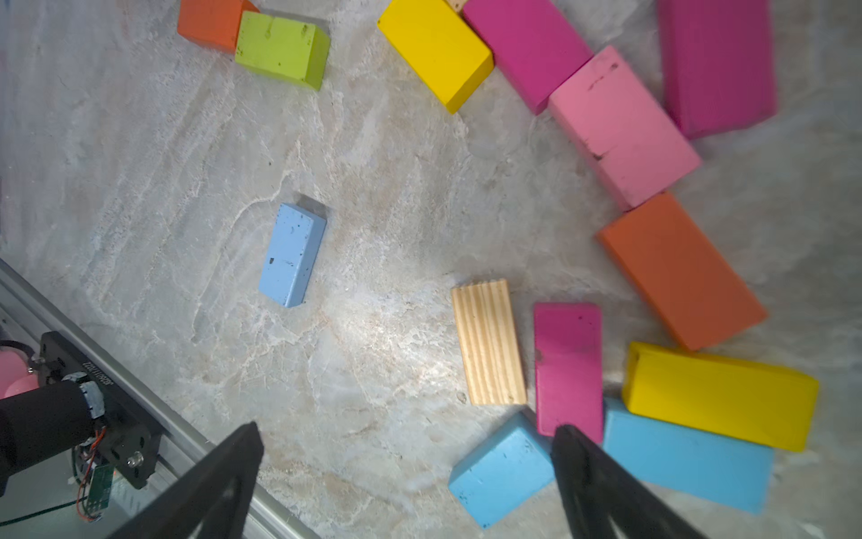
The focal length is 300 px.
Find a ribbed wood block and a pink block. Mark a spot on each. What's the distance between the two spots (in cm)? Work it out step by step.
Ribbed wood block: pixel (488, 344), depth ≈ 16.0 cm
Pink block: pixel (622, 126), depth ≈ 13.1 cm
Gap across the image ≈ 10.8 cm
Depth gap = 16.0 − 13.1 = 2.9 cm
Total distance = √(gap across the image² + depth gap²) = √(10.8² + 2.9²) = 11.2 cm
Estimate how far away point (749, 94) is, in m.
0.116
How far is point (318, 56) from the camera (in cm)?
18.9
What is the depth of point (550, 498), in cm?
16.7
